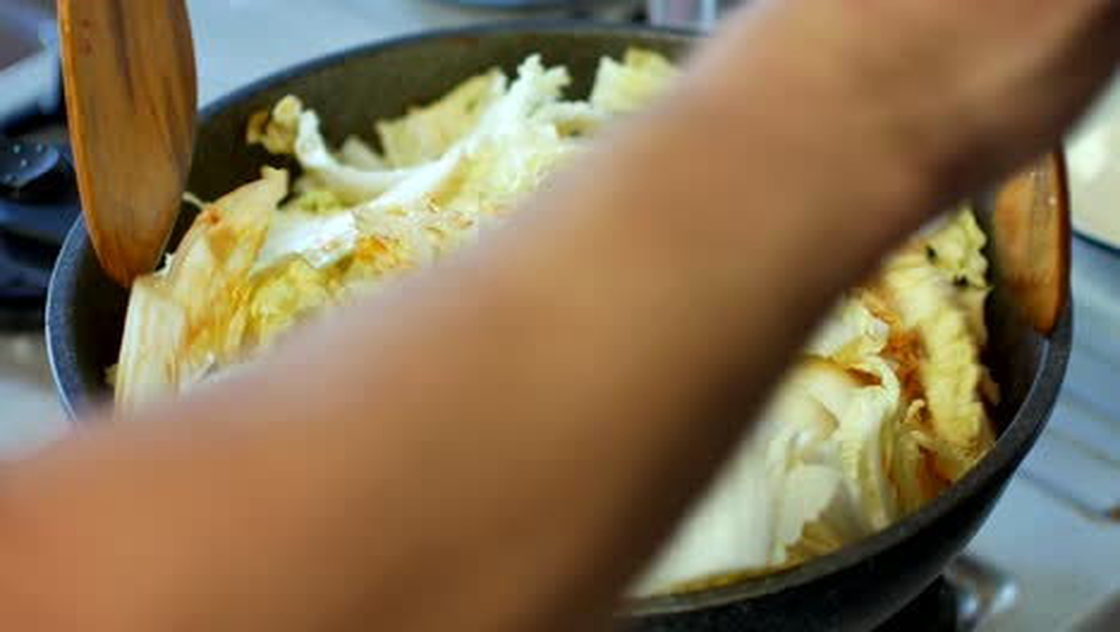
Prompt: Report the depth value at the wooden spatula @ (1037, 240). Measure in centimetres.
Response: 68.4cm

